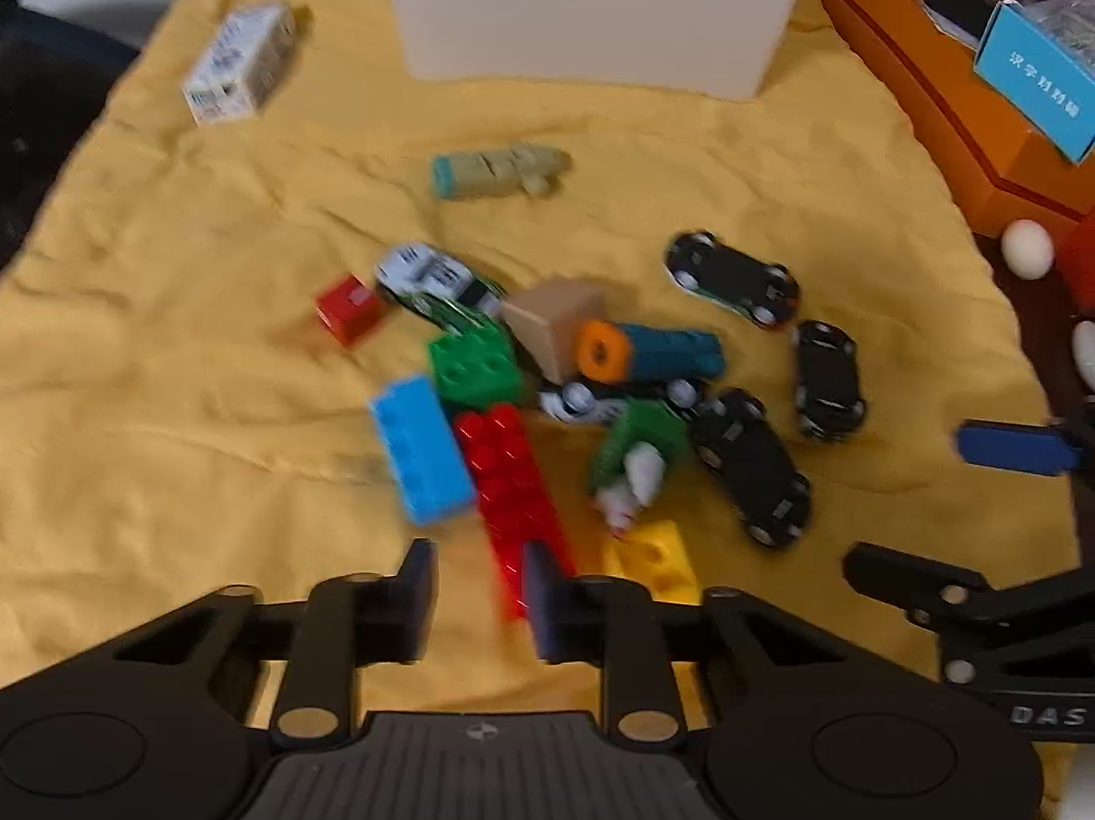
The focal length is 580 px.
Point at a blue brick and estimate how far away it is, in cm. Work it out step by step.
Pixel: (419, 458)
Opposite edges: (388, 462), (454, 438)
Span in the image = √((454 − 388)² + (462 − 438)²) = 70 px
Real span ≈ 2.4 cm
Depth = focal length × real span ÷ span in the image = 580 × 2.4 ÷ 70 = 19.9 cm
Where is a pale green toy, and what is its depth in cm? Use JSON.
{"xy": [501, 172], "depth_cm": 25.7}
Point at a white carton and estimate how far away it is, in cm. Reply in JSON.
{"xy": [242, 64], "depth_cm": 30.0}
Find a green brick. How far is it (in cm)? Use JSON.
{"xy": [477, 361], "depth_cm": 21.1}
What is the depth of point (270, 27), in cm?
31.9
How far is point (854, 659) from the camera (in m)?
0.066
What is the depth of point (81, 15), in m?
0.611
